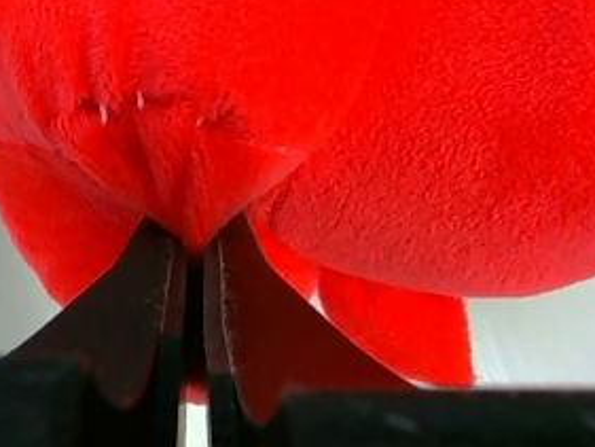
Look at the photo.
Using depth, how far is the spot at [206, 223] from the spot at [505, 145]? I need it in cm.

5.1 cm

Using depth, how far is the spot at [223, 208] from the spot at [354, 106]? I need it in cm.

2.9 cm

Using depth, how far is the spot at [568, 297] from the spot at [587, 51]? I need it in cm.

37.8 cm

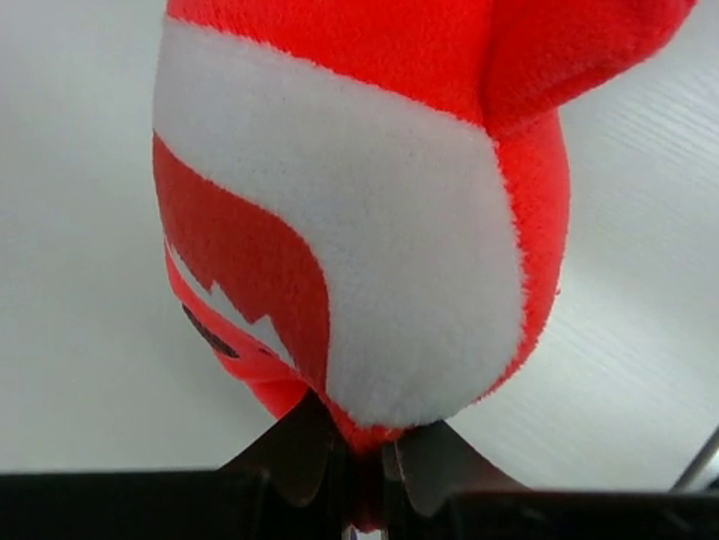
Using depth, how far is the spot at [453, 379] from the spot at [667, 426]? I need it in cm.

29.5 cm

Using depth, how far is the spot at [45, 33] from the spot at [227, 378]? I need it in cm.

25.4 cm

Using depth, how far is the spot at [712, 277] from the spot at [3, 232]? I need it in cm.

44.4 cm

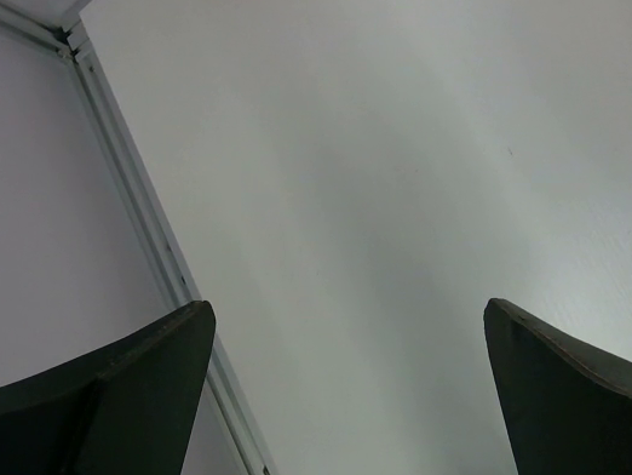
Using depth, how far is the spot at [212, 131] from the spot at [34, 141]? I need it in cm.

20.4 cm

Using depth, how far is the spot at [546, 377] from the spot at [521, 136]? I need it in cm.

35.7 cm

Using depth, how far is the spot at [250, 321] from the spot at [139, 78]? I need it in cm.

31.8 cm

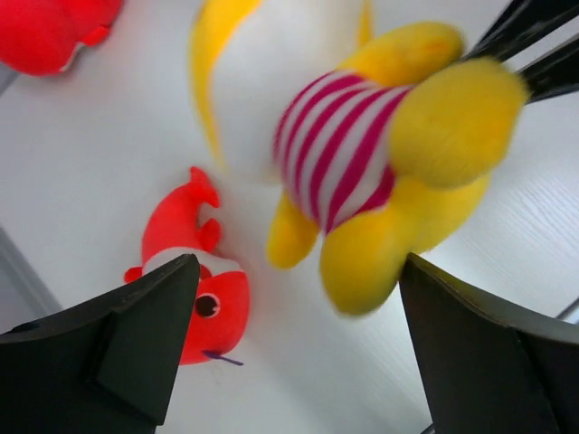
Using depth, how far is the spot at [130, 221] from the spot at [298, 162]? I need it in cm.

37.9 cm

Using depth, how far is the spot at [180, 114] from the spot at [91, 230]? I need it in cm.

19.6 cm

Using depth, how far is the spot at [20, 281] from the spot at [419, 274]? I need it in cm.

58.9 cm

